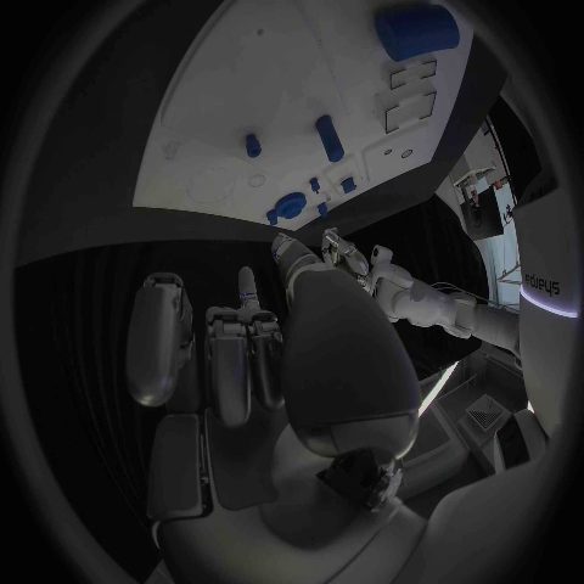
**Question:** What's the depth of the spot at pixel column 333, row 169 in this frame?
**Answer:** 22.6 cm

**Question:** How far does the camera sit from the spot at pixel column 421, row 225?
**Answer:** 100.0 cm

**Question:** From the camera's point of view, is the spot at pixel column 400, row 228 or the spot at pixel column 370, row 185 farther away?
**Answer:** the spot at pixel column 400, row 228

